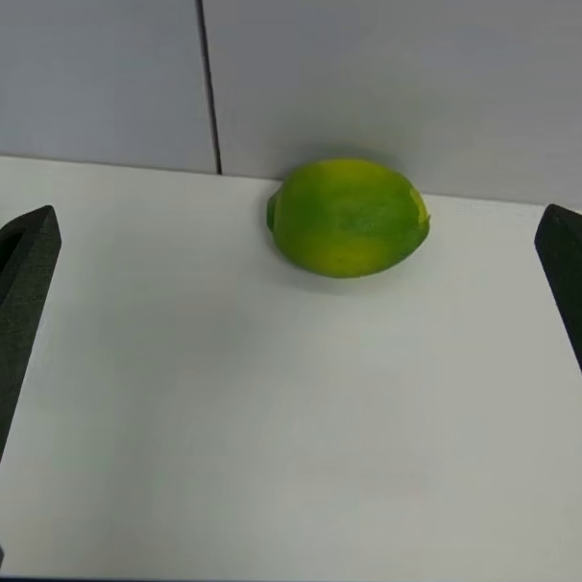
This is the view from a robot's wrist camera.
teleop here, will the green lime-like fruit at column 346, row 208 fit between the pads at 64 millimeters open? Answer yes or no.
No.
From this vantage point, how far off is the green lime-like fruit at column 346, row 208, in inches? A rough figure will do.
12 inches.
